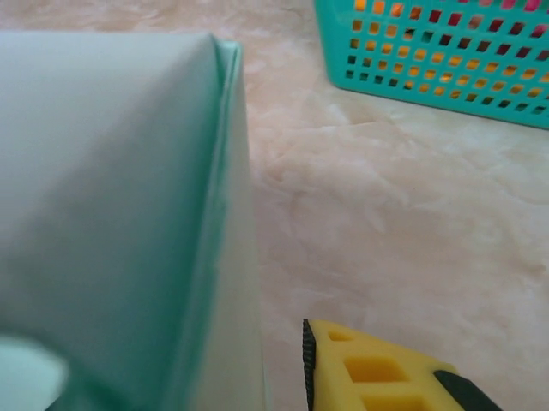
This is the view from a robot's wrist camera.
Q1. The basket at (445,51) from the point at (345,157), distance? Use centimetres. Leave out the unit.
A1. 8.7

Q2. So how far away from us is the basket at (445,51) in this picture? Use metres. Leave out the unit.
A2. 0.204

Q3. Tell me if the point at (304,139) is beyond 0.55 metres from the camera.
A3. No.

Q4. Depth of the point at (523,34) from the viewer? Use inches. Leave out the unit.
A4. 7.1

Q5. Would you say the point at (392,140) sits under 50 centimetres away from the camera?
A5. Yes.

